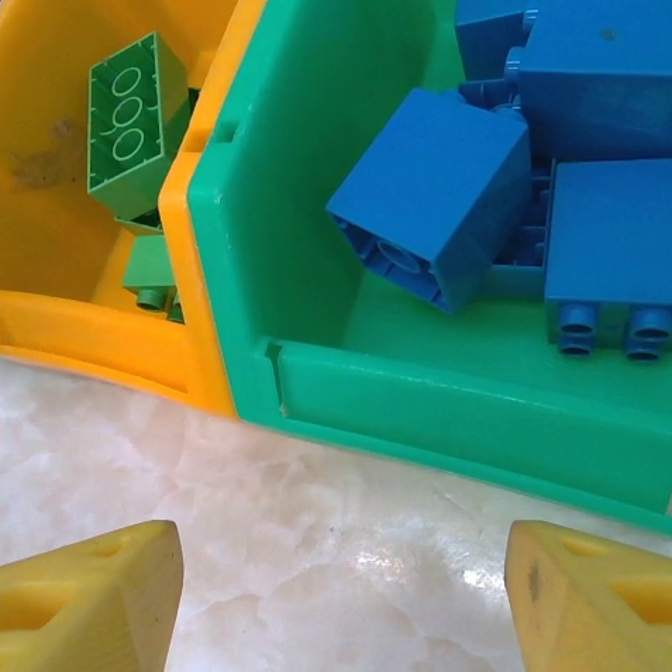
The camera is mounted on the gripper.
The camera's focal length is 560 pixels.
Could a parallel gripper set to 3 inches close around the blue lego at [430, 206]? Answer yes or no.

yes

